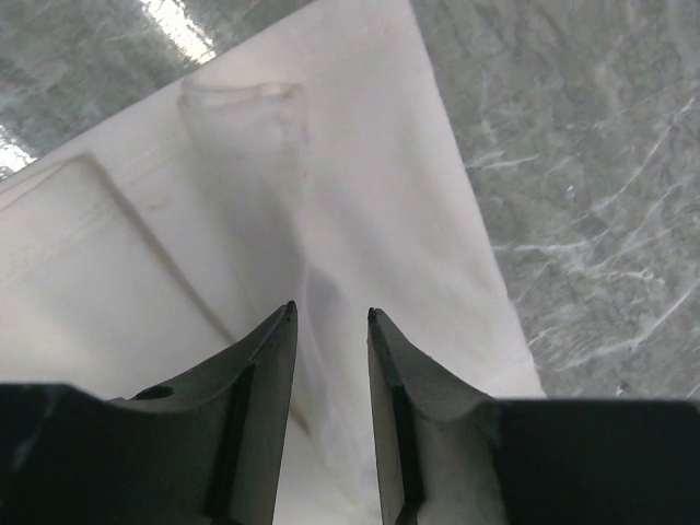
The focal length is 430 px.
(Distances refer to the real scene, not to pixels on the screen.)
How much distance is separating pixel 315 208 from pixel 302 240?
14 millimetres

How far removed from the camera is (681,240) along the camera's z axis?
27.9 centimetres

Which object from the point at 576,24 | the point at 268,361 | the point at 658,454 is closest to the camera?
the point at 658,454

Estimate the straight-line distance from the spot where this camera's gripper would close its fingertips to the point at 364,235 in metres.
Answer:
0.054

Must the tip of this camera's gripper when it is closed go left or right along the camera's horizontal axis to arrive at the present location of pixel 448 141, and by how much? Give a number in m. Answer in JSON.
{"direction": "right", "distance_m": 0.050}

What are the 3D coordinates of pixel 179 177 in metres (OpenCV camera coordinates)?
(-0.061, -0.032, 0.154)

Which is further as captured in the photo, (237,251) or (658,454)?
(237,251)

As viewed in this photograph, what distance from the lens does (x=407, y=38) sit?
0.552 ft

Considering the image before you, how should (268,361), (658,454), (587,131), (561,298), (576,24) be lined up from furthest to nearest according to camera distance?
1. (561,298)
2. (587,131)
3. (576,24)
4. (268,361)
5. (658,454)

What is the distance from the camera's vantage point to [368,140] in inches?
6.95

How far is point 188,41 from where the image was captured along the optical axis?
14.2 centimetres

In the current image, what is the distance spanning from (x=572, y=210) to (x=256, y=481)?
0.214m

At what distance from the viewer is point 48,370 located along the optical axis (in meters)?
0.155

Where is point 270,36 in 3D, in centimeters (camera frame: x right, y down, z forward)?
(-2.7, -8.1, 15.0)

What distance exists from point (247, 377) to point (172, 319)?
10.0 centimetres

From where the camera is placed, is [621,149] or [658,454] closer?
[658,454]

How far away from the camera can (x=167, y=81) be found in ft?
0.474

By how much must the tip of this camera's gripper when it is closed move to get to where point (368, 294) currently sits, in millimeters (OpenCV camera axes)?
(15, -4, 53)

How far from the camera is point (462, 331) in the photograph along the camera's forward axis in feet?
0.766

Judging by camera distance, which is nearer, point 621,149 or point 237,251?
point 237,251

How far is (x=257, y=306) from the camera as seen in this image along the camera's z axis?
184 mm

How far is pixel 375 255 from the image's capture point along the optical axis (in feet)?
0.646

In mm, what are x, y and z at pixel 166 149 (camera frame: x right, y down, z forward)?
(-64, -41, 150)

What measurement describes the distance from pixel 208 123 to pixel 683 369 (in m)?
0.390

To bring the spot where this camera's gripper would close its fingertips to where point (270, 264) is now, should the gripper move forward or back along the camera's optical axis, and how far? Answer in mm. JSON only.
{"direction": "forward", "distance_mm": 30}

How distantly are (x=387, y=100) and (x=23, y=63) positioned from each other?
0.405ft

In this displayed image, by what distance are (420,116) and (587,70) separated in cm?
9.5
